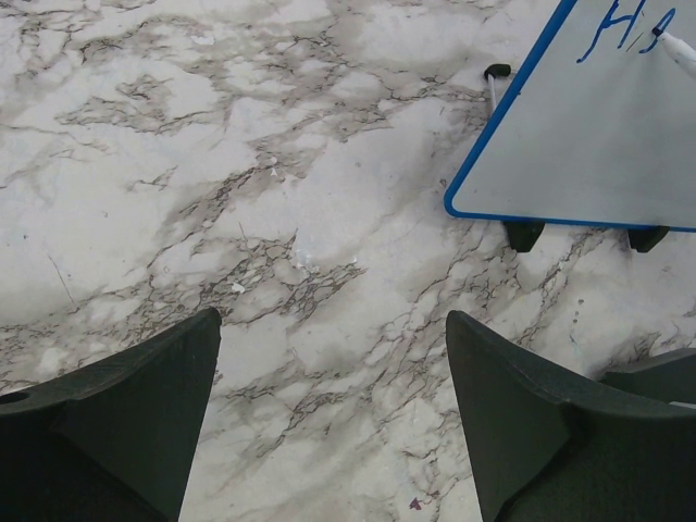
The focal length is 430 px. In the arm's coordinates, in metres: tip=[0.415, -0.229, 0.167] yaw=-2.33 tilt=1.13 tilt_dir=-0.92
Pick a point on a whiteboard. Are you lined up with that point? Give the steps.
Whiteboard: pixel (585, 141)
Going straight down, the gripper lands at: (268, 341)
Gap right in the image ≈ 0.186 m
Gap up in the image ≈ 0.128 m
Image right, in the arm's axes = (cos(yaw), sin(yaw)) = (cos(-2.33), sin(-2.33)) = (-0.688, -0.725)
Image up, in the arm's axes = (-sin(yaw), cos(yaw)) = (0.725, -0.688)
Move = gap right × image right + gap up × image up = 0.186 × (-0.688, -0.725) + 0.128 × (0.725, -0.688) = (-0.035, -0.223) m
Goal = tip + move = (0.415, -0.229) + (-0.035, -0.223) = (0.380, -0.452) m
Distance to move = √((-0.035)² + (-0.223)²) = 0.226 m
Lined up (within 0.02 m)? 0.226 ≥ 0.02, so no
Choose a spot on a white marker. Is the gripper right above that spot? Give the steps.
White marker: pixel (678, 49)
Going straight down, the gripper lands at: (268, 341)
Gap right in the image ≈ 0.181 m
Gap up in the image ≈ 0.147 m
Image right, in the arm's axes = (cos(yaw), sin(yaw)) = (cos(-2.33), sin(-2.33)) = (-0.688, -0.725)
Image up, in the arm's axes = (-sin(yaw), cos(yaw)) = (0.725, -0.688)
Move = gap right × image right + gap up × image up = 0.181 × (-0.688, -0.725) + 0.147 × (0.725, -0.688) = (-0.018, -0.232) m
Goal = tip + move = (0.415, -0.229) + (-0.018, -0.232) = (0.397, -0.461) m
Distance to move = √((-0.018)² + (-0.232)²) = 0.233 m
Lined up (within 0.02 m)? 0.233 ≥ 0.02, so no
